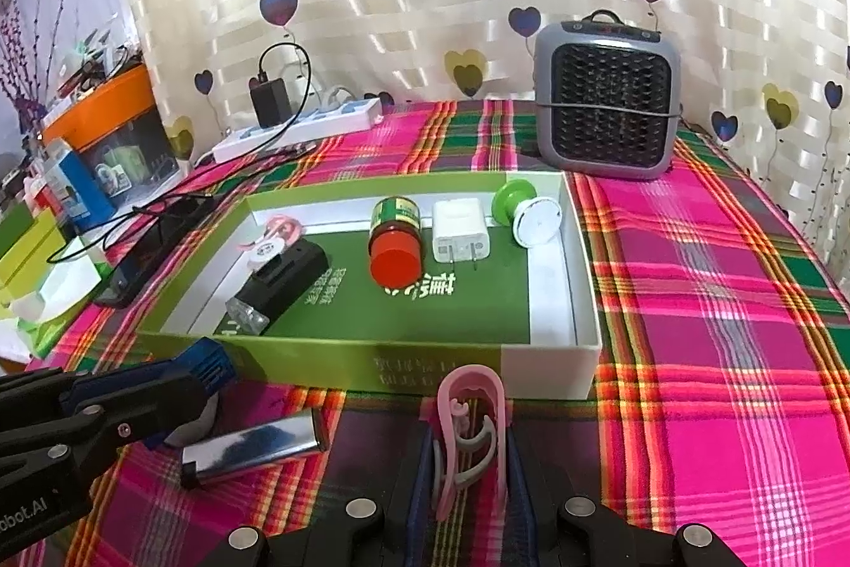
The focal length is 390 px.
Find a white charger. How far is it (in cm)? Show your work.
Pixel: (458, 229)
Opposite edges: (432, 232), (487, 228)
Size in the image = √((487 - 432)² + (232 - 228)²) = 55 px
Physical size ≈ 3.1 cm
Distance = focal length · physical size / size in the image = 390 · 3.1 / 55 = 22.0 cm
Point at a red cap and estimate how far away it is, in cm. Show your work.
Pixel: (395, 254)
Opposite edges: (394, 229), (396, 289)
Size in the image = √((396 - 394)² + (289 - 229)²) = 60 px
Physical size ≈ 3.2 cm
Distance = focal length · physical size / size in the image = 390 · 3.2 / 60 = 20.8 cm
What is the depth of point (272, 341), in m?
0.15
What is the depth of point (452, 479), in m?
0.12
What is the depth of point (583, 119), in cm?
25.6
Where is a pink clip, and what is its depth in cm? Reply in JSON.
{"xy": [472, 377], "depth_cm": 12.6}
